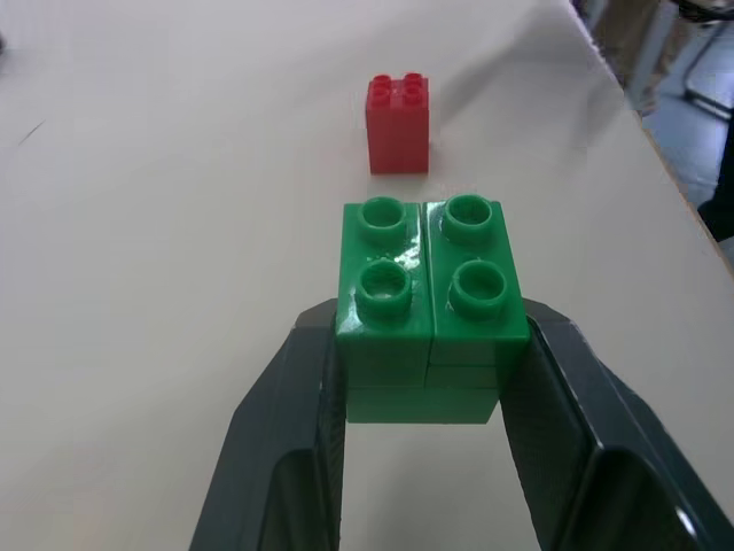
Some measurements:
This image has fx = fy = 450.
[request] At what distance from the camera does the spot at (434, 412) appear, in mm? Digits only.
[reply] 93
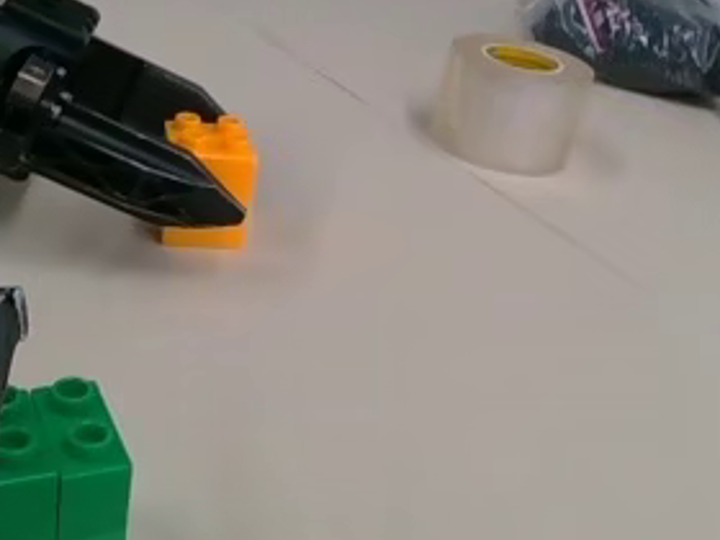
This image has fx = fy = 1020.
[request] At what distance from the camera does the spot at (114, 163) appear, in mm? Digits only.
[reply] 319
